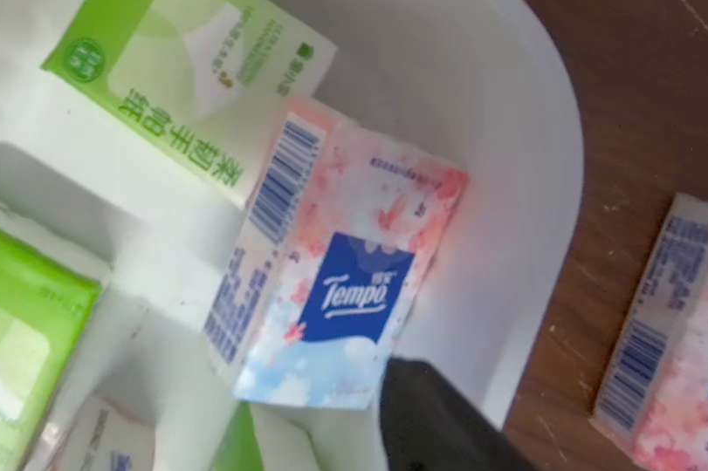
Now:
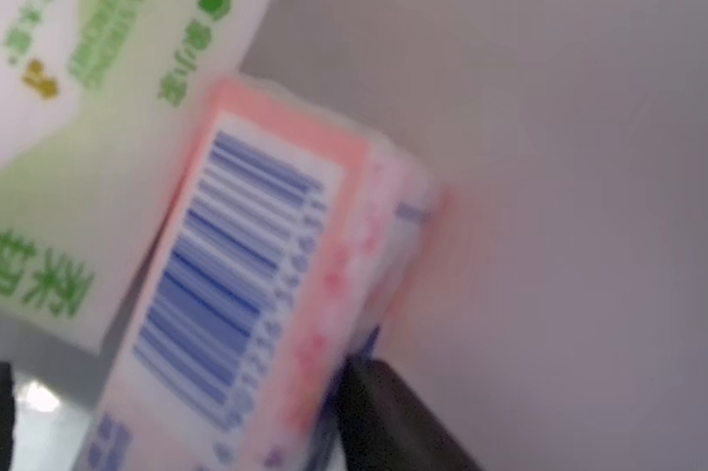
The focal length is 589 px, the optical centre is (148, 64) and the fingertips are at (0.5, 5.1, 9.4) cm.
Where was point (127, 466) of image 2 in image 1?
[242, 265]
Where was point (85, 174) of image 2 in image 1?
[243, 123]
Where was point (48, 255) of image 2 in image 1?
[223, 156]
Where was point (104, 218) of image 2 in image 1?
[251, 144]
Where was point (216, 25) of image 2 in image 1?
[306, 62]
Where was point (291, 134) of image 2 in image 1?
[309, 117]
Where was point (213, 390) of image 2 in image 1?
[275, 229]
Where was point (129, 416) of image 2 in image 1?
[245, 245]
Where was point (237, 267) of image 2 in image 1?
[288, 177]
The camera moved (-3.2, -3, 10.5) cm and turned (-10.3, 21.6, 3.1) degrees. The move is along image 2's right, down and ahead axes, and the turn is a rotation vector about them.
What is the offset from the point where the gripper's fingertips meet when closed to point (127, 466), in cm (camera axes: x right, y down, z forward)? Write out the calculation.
In image 1: (242, 265)
Lens distortion: small
Corrected for the turn = (242, 265) rotated by (10.3, -21.6, -3.1) degrees = (25, 153)
Shift in y = 153 − 466 = -313 px
Pixels from centre = 153 − 64 = 89 px
Depth = (focal length × move down − pixels from centre × move ahead) ÷ shift = (589 × (-3) − 89 × 10.5) ÷ (-313) = (-1767 − 934.5) ÷ (-313) = -2701.5 ÷ (-313) = 8.6 cm
Right of the camera ≈ -0.3 cm
Down from the camera ≈ 5.5 cm
From the fingertips = (right, down, depth) − fingertips = (-0.3, 5.5, 8.6) − (0.5, 5.1, 9.4) = (-0.8, 0.4, -0.8) cm
Would closing now pinch that exact spot? yes
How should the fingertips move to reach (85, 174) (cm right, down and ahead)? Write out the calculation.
In image 1: (243, 123)
Lens distortion: small
Corrected for the turn = (243, 123) rotated by (10.3, -21.6, -3.1) degrees = (18, 17)
Shift in y = 17 − 174 = -157 px
Pixels from centre = 17 − 64 = -47 px
Depth = (focal length × move down − pixels from centre × move ahead) ÷ shift = (589 × (-3) − (-47) × 10.5) ÷ (-157) = (-1767 − (-493.5)) ÷ (-157) = -1273.5 ÷ (-157) = 8.1 cm
Right of the camera = (x − centre x) × depth ÷ focal length = (85 − 148) × 8.1 ÷ 589 = -0.9 cm
Down from the camera = (y − centre y) × depth ÷ focal length = (174 − 64) × 8.1 ÷ 589 = 1.5 cm
From the fingertips = (right, down, depth) − fingertips = (-0.9, 1.5, 8.1) − (0.5, 5.1, 9.4) = (-1.4, -3.6, -1.3) cm
Would closing now pinch that exact spot? no
